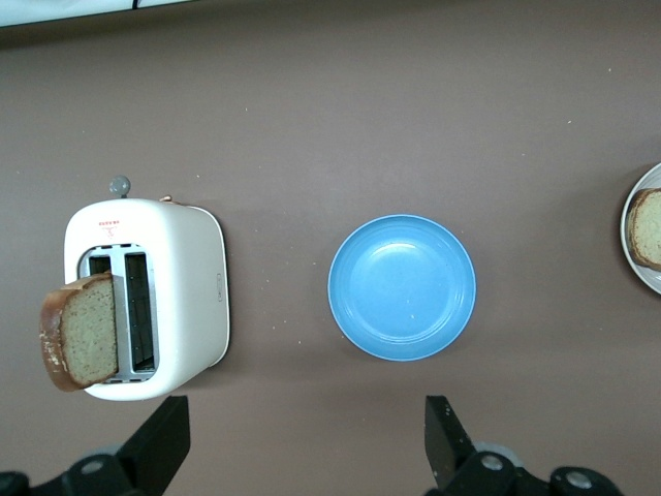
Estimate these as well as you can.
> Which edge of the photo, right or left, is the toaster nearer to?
Left.
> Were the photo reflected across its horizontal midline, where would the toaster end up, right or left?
Left.
